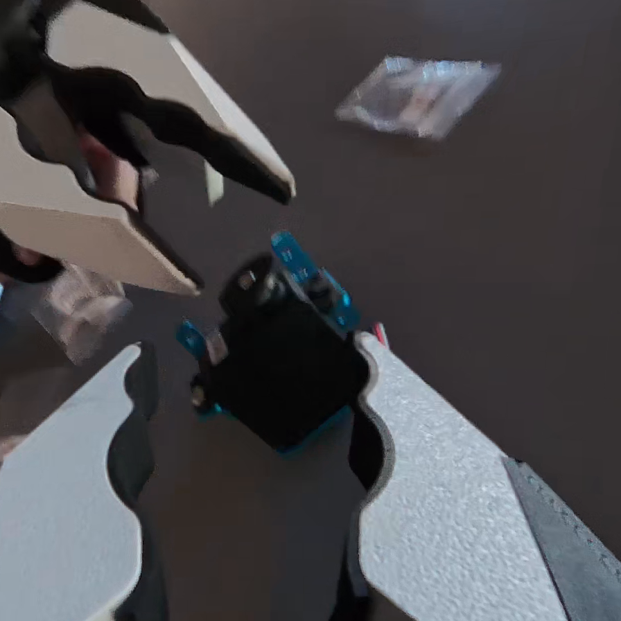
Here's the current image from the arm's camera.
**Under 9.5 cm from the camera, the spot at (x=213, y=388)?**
no

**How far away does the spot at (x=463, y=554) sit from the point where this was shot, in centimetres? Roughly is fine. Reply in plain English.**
7 cm or so.

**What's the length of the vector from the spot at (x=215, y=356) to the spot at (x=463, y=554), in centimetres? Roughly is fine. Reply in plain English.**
I get 10 cm.

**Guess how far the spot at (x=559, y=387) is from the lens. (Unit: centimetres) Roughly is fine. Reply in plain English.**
The spot at (x=559, y=387) sits about 17 cm away.

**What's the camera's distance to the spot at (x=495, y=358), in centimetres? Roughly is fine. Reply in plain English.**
Its depth is about 18 cm.

